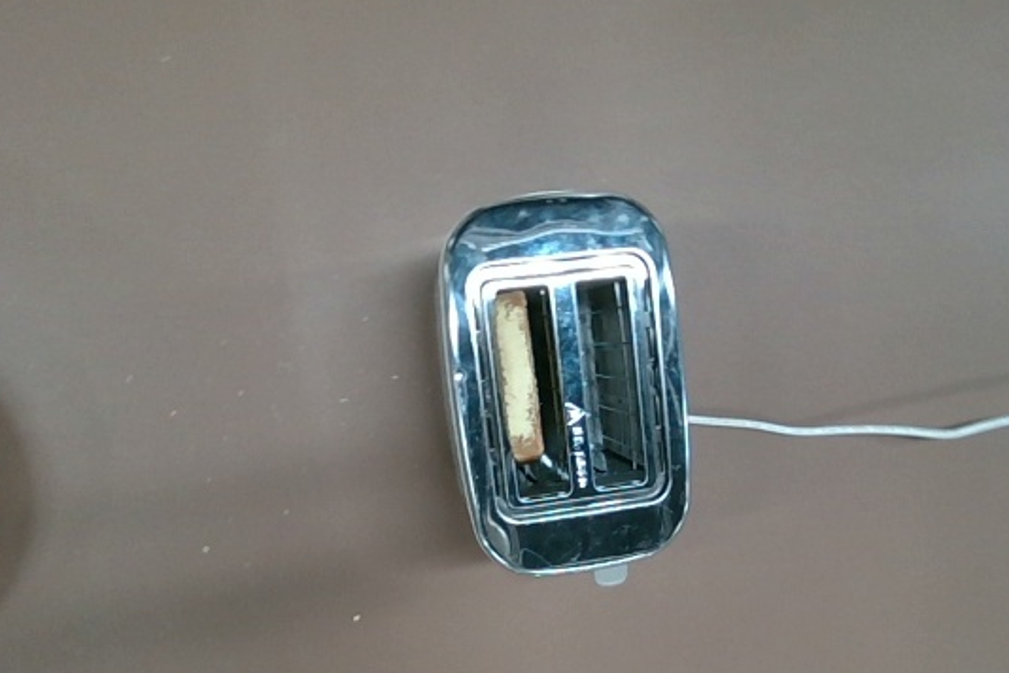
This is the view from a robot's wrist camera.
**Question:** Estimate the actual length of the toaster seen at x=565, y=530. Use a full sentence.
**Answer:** The length of the toaster seen at x=565, y=530 is about 24.2 cm.

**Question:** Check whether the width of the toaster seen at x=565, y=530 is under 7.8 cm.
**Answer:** Nope.

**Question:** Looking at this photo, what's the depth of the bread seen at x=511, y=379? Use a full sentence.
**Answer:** Relative to the camera, the bread seen at x=511, y=379 sits at a depth of 46.6 cm.

